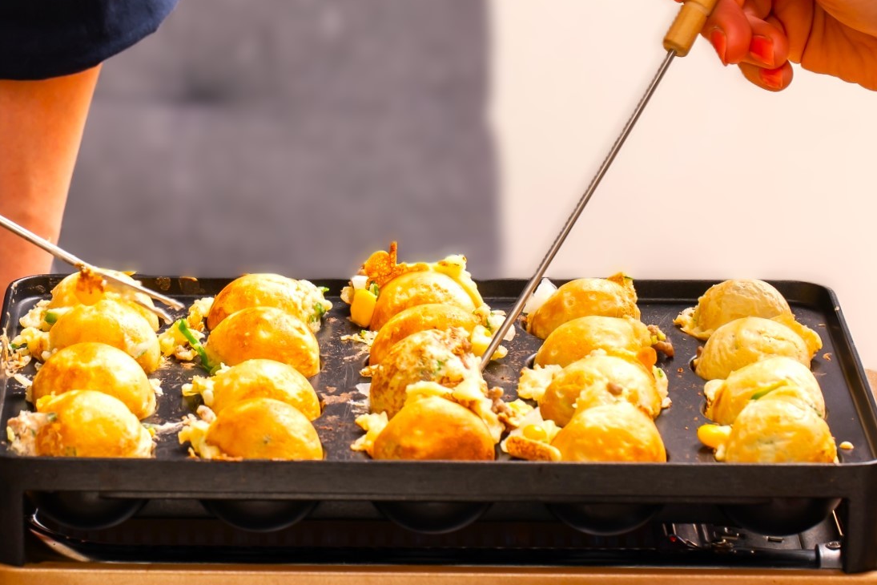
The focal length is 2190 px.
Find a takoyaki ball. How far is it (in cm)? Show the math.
Location: (80, 427)
Edge pixels: (10, 424), (146, 431)
Size in the image = sqrt((146 - 10)**2 + (431 - 424)**2) = 136 px
Real size ~ 4.1 cm
Depth = focal length * real size / size in the image = 2190 * 4.1 / 136 = 66.0 cm
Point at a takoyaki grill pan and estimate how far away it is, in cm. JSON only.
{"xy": [451, 490], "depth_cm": 62.0}
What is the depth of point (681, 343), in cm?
73.6
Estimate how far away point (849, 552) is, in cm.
62.9
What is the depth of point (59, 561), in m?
0.642
